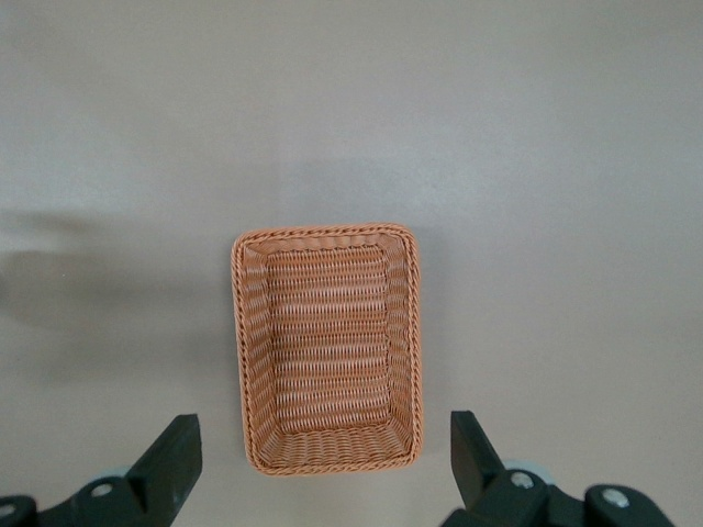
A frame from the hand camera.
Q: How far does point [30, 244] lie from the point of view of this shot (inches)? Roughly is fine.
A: 24 inches
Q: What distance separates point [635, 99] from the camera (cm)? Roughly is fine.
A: 60 centimeters
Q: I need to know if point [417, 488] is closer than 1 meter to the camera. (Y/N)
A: Y
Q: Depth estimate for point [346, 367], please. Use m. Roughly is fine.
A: 0.63 meters
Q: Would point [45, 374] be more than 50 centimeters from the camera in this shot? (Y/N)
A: Y
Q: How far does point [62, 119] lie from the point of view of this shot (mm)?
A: 592 millimeters
